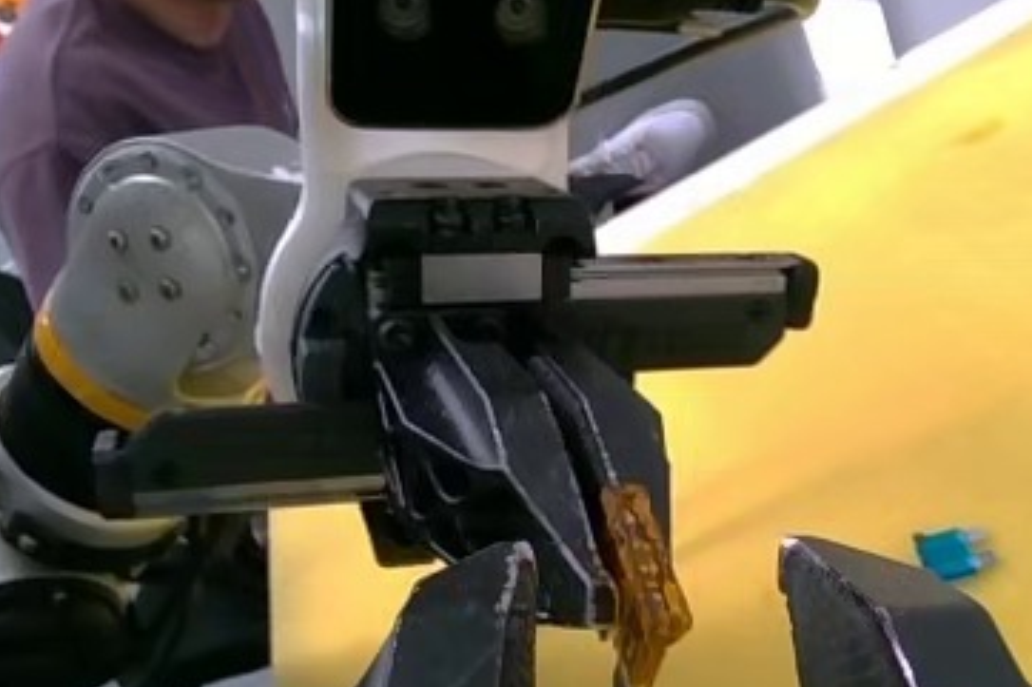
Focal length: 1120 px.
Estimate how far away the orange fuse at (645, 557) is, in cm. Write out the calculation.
True size ≈ 2.0 cm
Endpoints: (640, 484), (655, 683)
Apparent size = √((655 - 640)² + (683 - 484)²) = 200 px
Distance from the camera = focal length · true size / apparent size = 1120 · 2.0 / 200 = 11.2 cm
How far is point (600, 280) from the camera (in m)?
0.176
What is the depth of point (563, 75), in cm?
18.1
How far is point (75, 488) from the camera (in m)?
0.307
